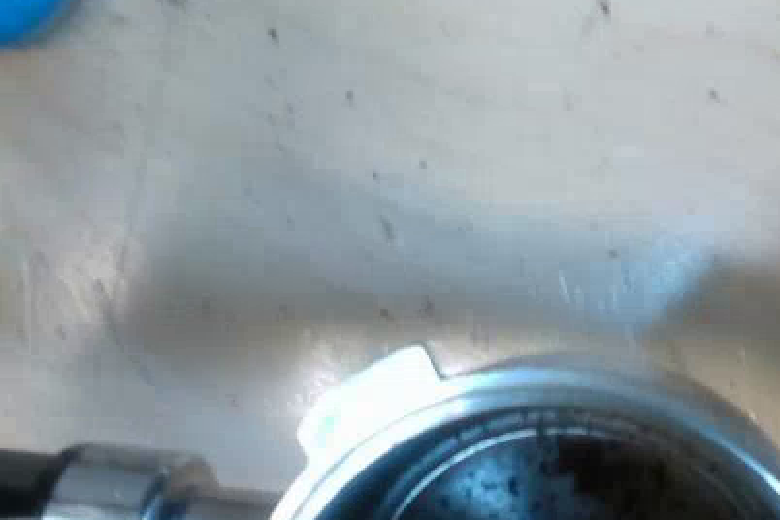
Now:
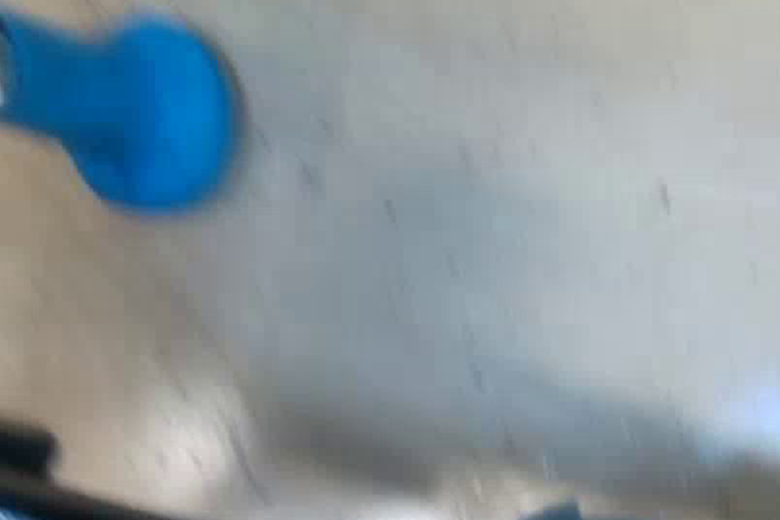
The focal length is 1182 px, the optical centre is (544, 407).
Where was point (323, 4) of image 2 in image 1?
out of view
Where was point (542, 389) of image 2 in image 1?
[461, 238]
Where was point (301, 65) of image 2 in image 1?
out of view
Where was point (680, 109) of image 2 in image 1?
out of view
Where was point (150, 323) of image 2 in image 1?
out of view
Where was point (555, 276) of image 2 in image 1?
[470, 100]
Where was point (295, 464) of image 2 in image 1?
[179, 337]
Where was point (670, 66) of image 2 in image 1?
out of view
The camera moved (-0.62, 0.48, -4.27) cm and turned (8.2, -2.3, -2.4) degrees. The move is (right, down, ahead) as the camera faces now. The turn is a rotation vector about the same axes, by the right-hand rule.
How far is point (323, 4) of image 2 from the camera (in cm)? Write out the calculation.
In image 1: out of view, so can't triangulate
Depth by eye ≈ 31.9 cm
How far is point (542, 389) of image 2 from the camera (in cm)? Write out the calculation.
In image 1: (461, 238)
Lens distortion: small
With the camera's turn undone = (461, 238) rotated by (-8.2, 2.3, 2.4) degrees = (513, 406)
Parallax in x = 513 - 542 = -29 px
Pixels from centre = 513 - 544 = -31 px
Depth = (focal length · move right - pixels from centre · move ahead) / parallax = (1182 · (-0.62) - (-31) · (-4.27)) / (-29) = (-732.84 - 132.37) / (-29) = -865.21 / (-29) = 29.8 cm
